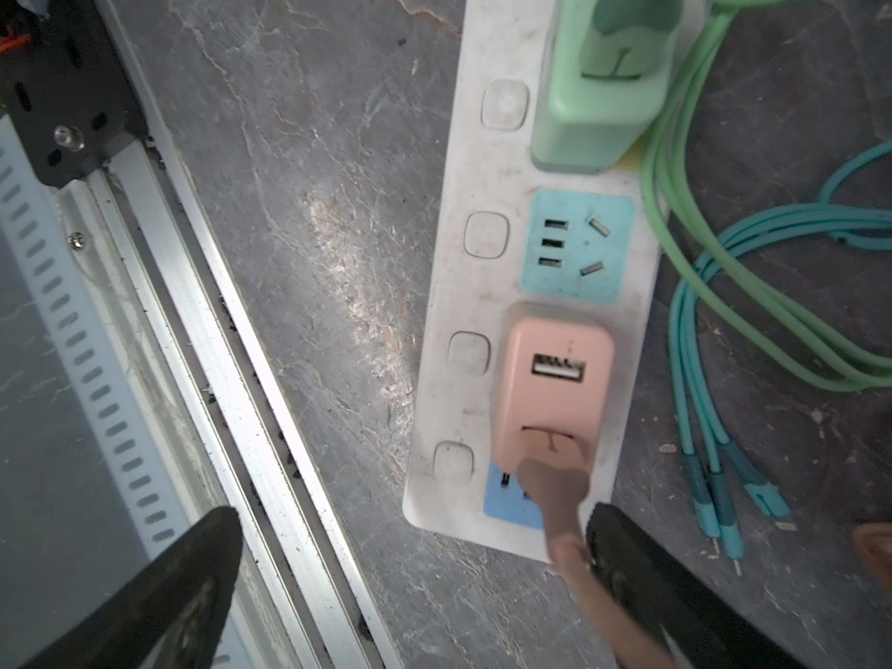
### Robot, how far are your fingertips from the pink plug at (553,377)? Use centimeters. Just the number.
5.2

